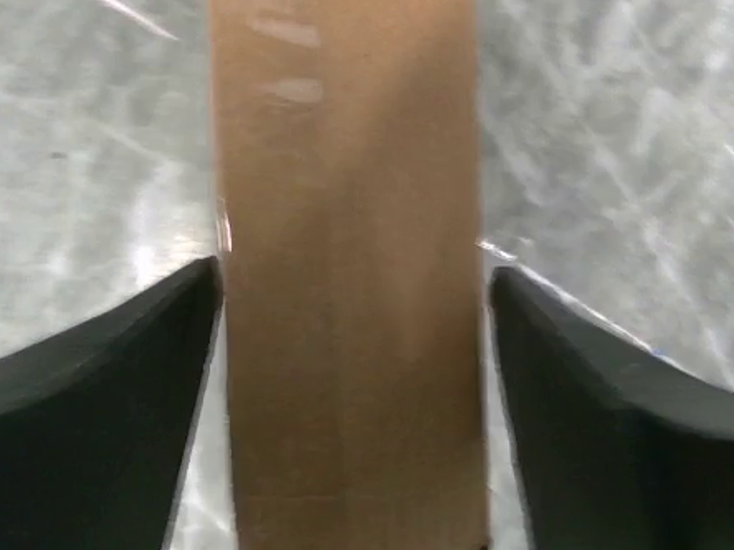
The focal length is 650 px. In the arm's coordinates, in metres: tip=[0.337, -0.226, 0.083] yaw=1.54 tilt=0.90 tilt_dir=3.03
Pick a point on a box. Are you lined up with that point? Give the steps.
Box: at (346, 182)
Spot straight below the gripper: (354, 279)
Error right in the picture ≈ -0.004 m
Error up in the picture ≈ 0.021 m
Picture right, in the arm's axes = (cos(yaw), sin(yaw)) = (cos(1.54), sin(1.54)) = (0.031, 1.000)
Picture up, in the arm's axes = (-sin(yaw), cos(yaw)) = (-1.000, 0.031)
Move = error right × picture right + error up × picture up = -0.004 × (0.031, 1.000) + 0.021 × (-1.000, 0.031) = (-0.021, -0.003) m
Goal = tip + move = (0.337, -0.226) + (-0.021, -0.003) = (0.316, -0.229) m
Length of the move = √((-0.021)² + (-0.003)²) = 0.021 m
Lined up (within 0.02 m)? 0.021 ≥ 0.02, so no
